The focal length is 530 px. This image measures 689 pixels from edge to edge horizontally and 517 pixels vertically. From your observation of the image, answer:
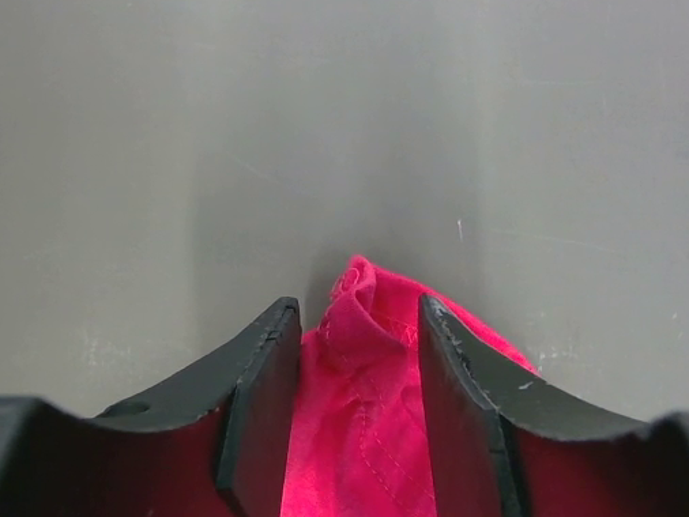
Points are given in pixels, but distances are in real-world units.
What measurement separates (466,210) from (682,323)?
0.078m

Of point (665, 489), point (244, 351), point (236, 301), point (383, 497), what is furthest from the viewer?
point (236, 301)

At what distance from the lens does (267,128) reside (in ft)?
0.541

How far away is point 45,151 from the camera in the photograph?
0.535ft

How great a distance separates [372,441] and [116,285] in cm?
8.9

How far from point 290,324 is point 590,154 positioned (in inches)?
4.34

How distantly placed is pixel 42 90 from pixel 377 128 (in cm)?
10.5

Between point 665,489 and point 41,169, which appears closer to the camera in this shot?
point 665,489

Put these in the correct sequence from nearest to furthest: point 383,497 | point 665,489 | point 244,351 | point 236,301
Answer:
point 665,489, point 244,351, point 383,497, point 236,301

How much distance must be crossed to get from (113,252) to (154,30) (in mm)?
71

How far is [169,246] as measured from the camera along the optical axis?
6.41 inches

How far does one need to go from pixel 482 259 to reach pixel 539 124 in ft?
0.155

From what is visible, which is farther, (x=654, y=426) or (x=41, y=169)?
(x=41, y=169)

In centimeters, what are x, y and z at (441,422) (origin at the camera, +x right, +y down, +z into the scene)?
(1.9, 3.2, 10.4)

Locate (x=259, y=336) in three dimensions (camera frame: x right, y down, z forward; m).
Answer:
(-0.018, 0.016, 0.112)

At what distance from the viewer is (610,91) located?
0.551 ft

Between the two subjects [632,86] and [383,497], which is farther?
[632,86]

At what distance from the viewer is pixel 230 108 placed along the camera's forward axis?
16.5 centimetres

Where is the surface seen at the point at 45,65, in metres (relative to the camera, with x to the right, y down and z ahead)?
(-0.093, -0.060, 0.164)

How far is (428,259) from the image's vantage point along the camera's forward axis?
165mm

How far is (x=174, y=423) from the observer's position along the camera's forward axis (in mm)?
63

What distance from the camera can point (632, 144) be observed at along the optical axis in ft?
0.550

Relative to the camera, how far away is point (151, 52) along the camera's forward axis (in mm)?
165
